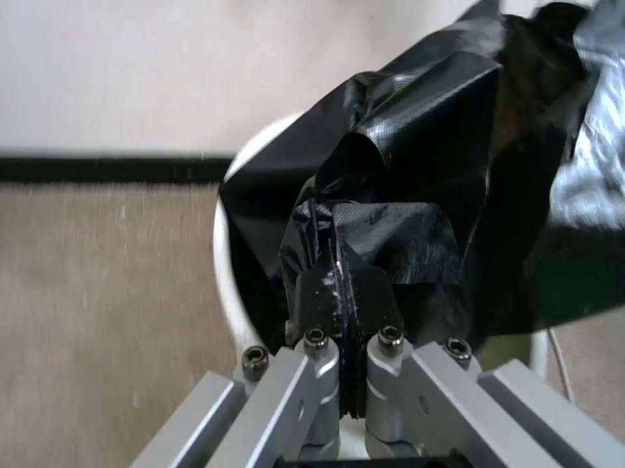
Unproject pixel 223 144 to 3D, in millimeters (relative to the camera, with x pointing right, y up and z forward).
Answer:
(-164, 127, 586)

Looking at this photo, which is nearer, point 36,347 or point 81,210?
point 36,347

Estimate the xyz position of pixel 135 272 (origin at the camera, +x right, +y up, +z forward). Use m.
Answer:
(-0.279, -0.044, 0.496)

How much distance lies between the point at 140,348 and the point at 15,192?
0.31 meters

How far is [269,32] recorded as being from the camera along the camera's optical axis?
0.49m

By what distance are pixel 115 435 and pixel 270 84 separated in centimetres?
44.4

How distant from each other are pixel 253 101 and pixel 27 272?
1.292ft

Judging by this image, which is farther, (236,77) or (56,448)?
(236,77)

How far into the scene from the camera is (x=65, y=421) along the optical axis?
0.38 metres

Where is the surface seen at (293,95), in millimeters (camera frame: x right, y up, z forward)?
(-32, 187, 563)

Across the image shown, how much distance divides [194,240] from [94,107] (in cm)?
21.6

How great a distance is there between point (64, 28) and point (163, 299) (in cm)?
30.9

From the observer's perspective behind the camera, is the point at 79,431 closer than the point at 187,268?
Yes

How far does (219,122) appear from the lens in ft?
1.83

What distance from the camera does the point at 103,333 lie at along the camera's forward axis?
0.44 meters

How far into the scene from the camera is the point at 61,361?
40.9cm

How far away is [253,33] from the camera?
19.13 inches

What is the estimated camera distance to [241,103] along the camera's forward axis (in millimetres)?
548

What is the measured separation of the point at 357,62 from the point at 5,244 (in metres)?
0.59

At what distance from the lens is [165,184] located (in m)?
0.59

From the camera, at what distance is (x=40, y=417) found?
0.38 m
